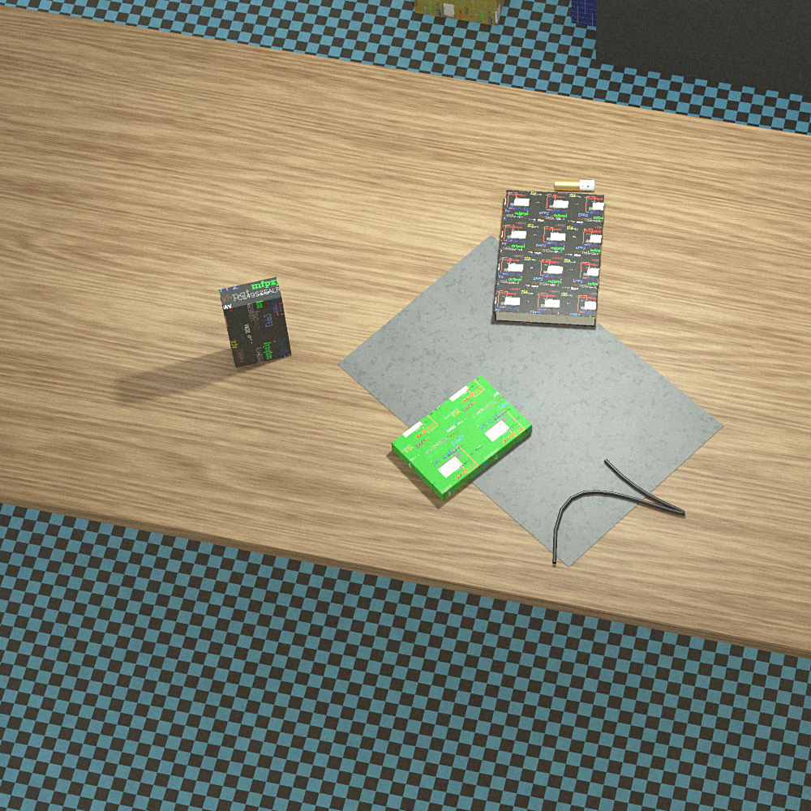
**Question:** What is the distance between the camera and the book near <550, 258>? Give it in m. Reply in plain English.
**Answer:** The book near <550, 258> lies at roughly 4.34 metres from the camera.

**Question:** From where this photo was taken, how far away is the box near <461, 437>? Give it in m. Reply in plain English.
**Answer:** The box near <461, 437> is at a depth of 4.19 metres.

**Question:** Tell me the distance between the camera and the battery near <574, 185>. Give it in m. Reply in plain English.
**Answer:** In this image, the depth of the battery near <574, 185> is roughly 4.43 metres.

**Question:** Give an estimate of the distance between the box near <461, 437> and the battery near <574, 185>. Give it in m. Reply in plain English.
**Answer:** The box near <461, 437> and the battery near <574, 185> are 0.51 metres apart.

